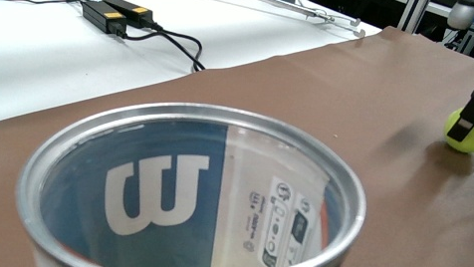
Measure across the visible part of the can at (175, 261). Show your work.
Physical span ≈ 6.8 cm
Edges: (36, 261), (342, 261)
Span in pixels = 342 − 36 = 306 px
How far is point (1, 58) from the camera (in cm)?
58.5
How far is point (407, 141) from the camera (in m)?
0.55
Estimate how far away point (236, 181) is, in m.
0.14
